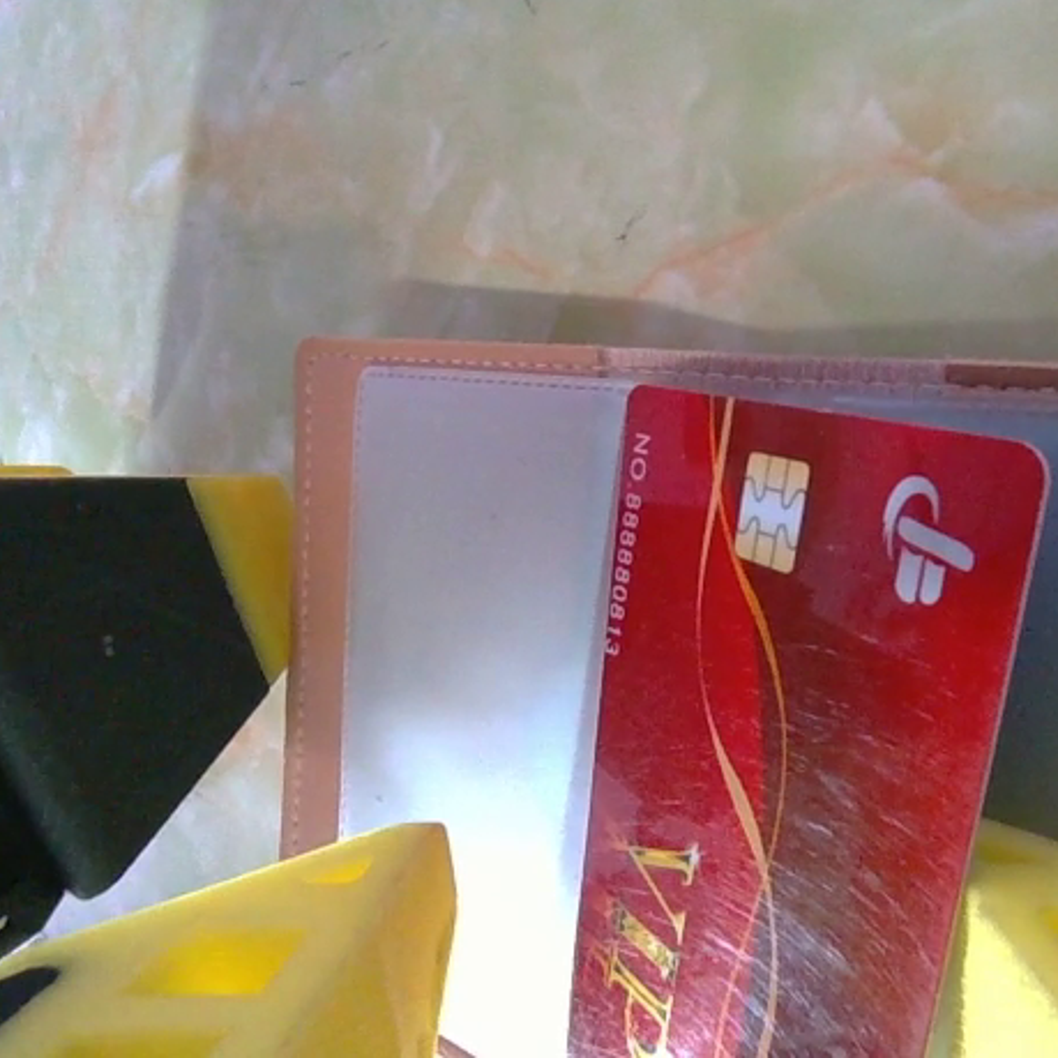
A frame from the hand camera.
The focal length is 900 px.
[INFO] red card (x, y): [833, 713]
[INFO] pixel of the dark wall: Not found.
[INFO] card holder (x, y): [321, 644]
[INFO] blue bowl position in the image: No blue bowl visible.
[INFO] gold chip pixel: [773, 512]
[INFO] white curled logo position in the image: [925, 540]
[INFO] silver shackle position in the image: Not in this picture.
